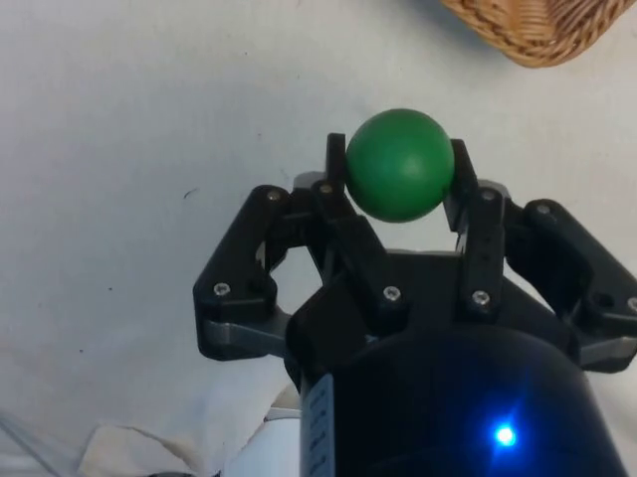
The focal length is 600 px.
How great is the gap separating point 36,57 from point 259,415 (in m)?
0.384

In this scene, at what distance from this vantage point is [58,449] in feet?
2.201

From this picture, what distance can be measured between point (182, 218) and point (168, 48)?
0.453 feet

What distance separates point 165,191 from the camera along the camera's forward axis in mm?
488

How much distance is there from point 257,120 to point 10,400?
41.4 cm

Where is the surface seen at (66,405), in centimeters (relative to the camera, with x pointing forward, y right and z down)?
(63.2, -26.3, 16.2)

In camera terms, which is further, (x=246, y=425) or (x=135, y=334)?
(x=246, y=425)

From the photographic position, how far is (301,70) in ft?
1.408

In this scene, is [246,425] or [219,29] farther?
[246,425]

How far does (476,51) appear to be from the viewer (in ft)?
1.367

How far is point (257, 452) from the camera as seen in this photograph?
622 millimetres

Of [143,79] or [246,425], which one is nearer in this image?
[143,79]

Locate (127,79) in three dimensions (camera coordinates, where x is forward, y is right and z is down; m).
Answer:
(0.439, -0.139, -0.122)

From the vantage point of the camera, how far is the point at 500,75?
425mm

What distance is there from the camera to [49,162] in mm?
478

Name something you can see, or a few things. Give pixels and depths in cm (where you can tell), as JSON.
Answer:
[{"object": "small green ball", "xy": [397, 165]}, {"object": "basket", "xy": [533, 28], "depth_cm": 36.2}]

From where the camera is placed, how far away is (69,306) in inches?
22.01

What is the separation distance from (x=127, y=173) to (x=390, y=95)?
21.4cm
